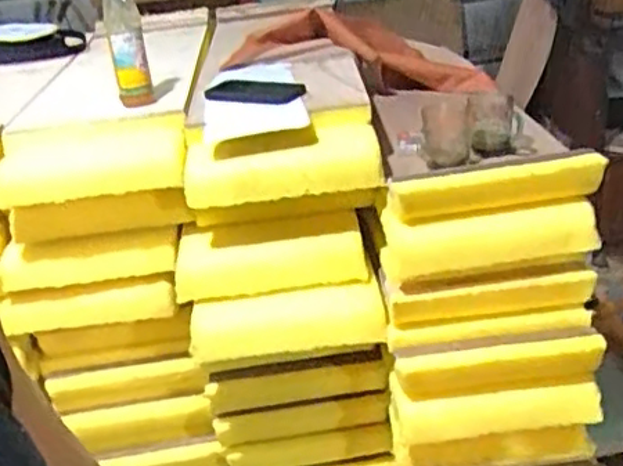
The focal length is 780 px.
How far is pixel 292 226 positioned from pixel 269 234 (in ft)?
0.145

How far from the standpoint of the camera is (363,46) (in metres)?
1.534

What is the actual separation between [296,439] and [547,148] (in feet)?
2.129

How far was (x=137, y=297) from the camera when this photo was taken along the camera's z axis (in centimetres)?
132.5

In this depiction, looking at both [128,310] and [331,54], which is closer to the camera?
[128,310]

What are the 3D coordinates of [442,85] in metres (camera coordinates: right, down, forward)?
(0.248, -0.281, 1.495)

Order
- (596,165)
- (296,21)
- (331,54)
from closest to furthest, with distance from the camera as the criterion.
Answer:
(596,165), (331,54), (296,21)

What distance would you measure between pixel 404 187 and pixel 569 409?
41.4 cm

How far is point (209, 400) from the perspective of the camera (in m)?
1.348

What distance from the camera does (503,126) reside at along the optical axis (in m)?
1.292

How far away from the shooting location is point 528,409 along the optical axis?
1.168 meters

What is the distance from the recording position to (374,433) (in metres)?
1.324

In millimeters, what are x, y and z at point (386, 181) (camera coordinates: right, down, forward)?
(113, -76, 1170)

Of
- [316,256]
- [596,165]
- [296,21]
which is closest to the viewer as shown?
[596,165]

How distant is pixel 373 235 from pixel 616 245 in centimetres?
178.9

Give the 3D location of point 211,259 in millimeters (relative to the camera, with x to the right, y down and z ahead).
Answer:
(-165, 43, 1275)

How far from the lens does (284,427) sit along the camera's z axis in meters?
1.351

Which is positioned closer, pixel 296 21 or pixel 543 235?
pixel 543 235

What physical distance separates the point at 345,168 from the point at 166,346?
451 millimetres

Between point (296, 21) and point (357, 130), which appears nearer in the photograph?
point (357, 130)

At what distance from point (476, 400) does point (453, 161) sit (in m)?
0.376

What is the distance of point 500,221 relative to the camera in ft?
3.737

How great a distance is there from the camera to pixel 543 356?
1160 millimetres
